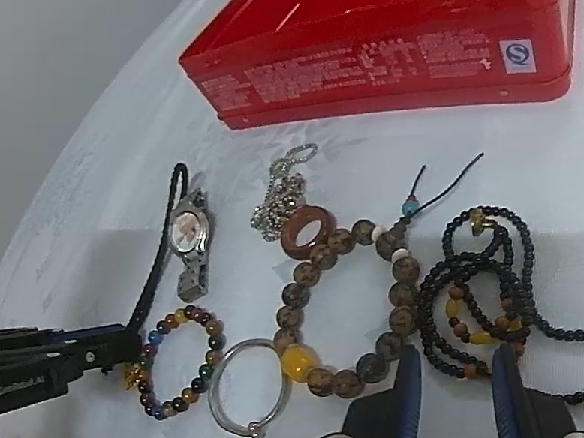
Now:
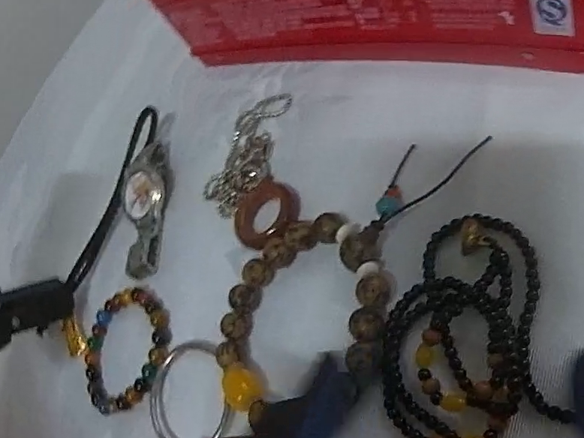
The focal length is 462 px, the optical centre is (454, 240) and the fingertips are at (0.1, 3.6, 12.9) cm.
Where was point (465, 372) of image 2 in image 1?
[485, 317]
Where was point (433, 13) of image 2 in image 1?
[429, 67]
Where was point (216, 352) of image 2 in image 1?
[272, 342]
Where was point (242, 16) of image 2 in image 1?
[271, 80]
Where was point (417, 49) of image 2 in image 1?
[418, 97]
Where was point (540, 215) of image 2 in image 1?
[528, 201]
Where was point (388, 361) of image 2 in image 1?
[424, 318]
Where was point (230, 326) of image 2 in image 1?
[285, 316]
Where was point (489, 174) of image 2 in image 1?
[486, 178]
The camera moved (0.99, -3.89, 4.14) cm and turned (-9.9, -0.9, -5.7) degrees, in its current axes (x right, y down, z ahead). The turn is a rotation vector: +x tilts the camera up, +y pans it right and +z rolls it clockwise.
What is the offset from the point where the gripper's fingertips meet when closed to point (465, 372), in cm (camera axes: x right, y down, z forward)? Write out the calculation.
Match in image 1: (485, 317)
Lens distortion: small
With the camera's turn undone = (485, 317) rotated by (9.9, 0.9, 5.7) degrees = (488, 240)
Parallax in y = 240 - 372 = -132 px
Pixels from centre = 240 - 240 = 0 px
Depth = (focal length * move down - pixels from centre * move ahead) / parallax = (462 * (-3.89) - 0 * 4.14) / (-132) = (-1797.18 - 0) / (-132) = -1797.18 / (-132) = 13.6 cm
Right of the camera = (x - centre x) * depth / focal length = (465 - 454) * 13.6 / 462 = 0.3 cm
Down from the camera = (y - centre y) * depth / focal length = (372 - 240) * 13.6 / 462 = 3.9 cm
From the fingertips = (right, down, depth) - fingertips = (0.3, 3.9, 13.6) - (0.1, 3.6, 12.9) = (0.2, 0.3, 0.7) cm
Between the fingers? maybe
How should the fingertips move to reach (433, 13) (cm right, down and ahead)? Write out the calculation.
Match in image 1: (429, 67)
Lens distortion: too large to triangulate
Depth ~ 16.3 cm
Right of the camera ~ -0.8 cm
Down from the camera ~ -8.8 cm
From the fingertips = (right, down, depth) - fingertips = (-0.8, -8.8, 16.3) - (0.1, 3.6, 12.9) = (-0.9, -12.4, 3.4) cm
Between the fingers? no
